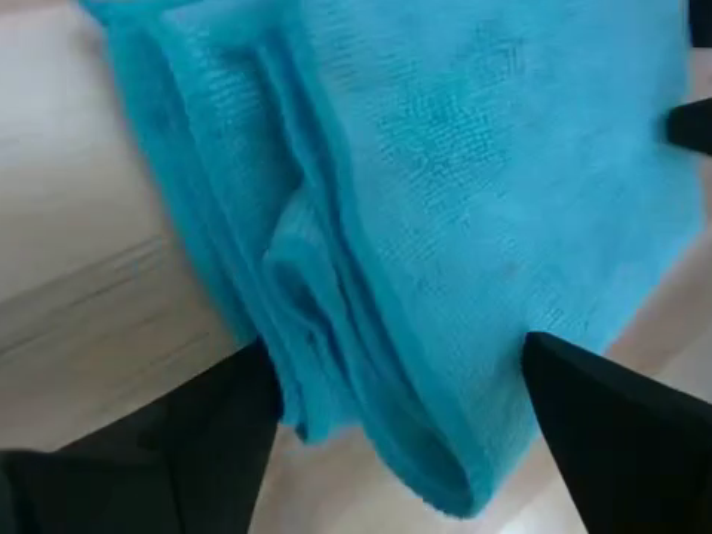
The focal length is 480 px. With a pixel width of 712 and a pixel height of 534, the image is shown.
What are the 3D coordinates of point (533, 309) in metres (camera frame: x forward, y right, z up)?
(0.112, 0.041, -0.010)

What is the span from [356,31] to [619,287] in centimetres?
9.8

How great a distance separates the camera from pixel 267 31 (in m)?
0.084

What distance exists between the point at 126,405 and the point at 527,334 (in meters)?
0.086

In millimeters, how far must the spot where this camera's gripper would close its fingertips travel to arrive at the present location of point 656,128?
105

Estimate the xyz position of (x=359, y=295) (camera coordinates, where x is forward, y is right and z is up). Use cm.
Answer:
(9.0, 0.1, -0.5)

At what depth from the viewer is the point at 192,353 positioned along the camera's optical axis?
98 mm

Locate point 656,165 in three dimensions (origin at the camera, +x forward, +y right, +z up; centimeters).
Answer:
(14.2, 8.9, 3.0)

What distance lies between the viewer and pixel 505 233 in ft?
0.350

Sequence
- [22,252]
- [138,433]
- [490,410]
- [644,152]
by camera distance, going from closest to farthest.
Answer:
[138,433], [22,252], [490,410], [644,152]

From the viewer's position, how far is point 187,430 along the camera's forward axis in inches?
2.48

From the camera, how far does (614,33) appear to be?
0.425 ft

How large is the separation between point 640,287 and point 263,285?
0.110 meters

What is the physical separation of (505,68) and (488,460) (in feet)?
0.283

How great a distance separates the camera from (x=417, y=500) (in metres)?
0.134

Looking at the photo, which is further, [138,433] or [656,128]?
[656,128]

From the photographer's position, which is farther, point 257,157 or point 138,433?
point 257,157

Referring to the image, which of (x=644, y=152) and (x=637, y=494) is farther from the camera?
(x=644, y=152)

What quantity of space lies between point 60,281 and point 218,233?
0.029 meters

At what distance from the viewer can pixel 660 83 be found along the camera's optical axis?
142mm

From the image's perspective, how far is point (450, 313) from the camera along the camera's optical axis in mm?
97

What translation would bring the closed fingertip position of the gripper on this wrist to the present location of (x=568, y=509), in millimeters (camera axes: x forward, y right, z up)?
(63, 67, -68)

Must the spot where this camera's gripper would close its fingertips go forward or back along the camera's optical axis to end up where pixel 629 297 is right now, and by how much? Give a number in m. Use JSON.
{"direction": "forward", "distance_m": 0.026}

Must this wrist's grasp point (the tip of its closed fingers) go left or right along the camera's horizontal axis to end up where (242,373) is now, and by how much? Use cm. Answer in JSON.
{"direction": "left", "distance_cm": 3.0}

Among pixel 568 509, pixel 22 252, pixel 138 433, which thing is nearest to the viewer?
pixel 138 433

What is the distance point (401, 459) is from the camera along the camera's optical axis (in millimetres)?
99

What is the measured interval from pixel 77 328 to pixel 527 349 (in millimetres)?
90
